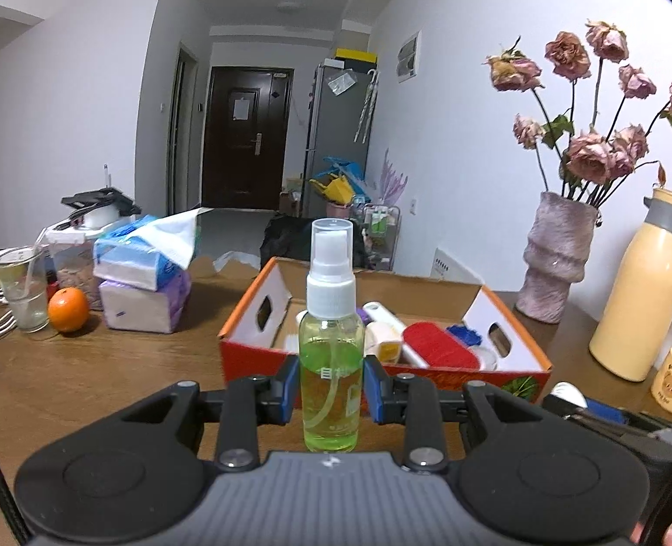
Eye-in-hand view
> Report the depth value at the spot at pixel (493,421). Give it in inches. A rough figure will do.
Maybe 3 inches.
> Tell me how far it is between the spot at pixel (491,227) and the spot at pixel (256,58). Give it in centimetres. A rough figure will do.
~418 centimetres
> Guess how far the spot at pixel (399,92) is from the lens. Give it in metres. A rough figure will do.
2.11 metres.
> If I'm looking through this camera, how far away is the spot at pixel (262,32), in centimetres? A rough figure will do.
Maybe 345 centimetres.
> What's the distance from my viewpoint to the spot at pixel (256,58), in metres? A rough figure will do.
The camera is 3.72 metres from the spot at pixel (256,58).
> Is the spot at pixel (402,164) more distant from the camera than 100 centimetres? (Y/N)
Y
